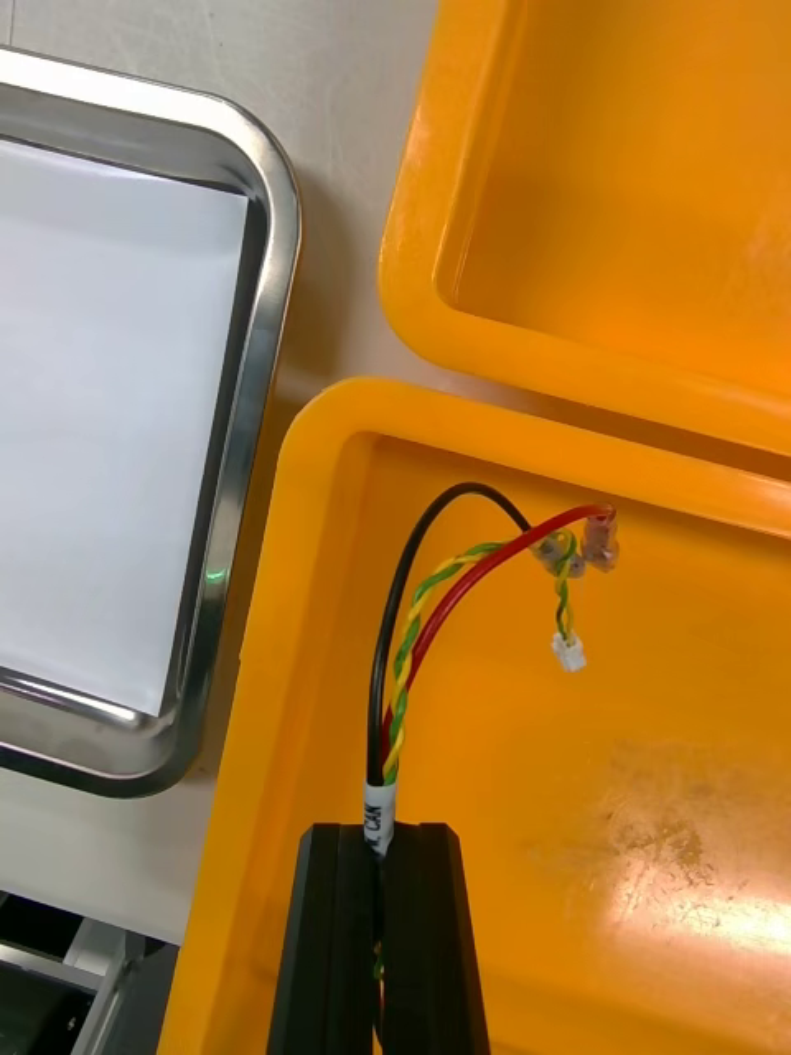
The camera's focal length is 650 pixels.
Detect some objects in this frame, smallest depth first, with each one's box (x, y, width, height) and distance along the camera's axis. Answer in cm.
1. orange plastic bin: [381, 0, 410, 455], 22.1 cm
2. white paper sheet: [0, 143, 246, 571], 24.2 cm
3. stainless steel tray: [0, 48, 300, 748], 26.9 cm
4. orange plastic bin: [160, 381, 631, 674], 27.0 cm

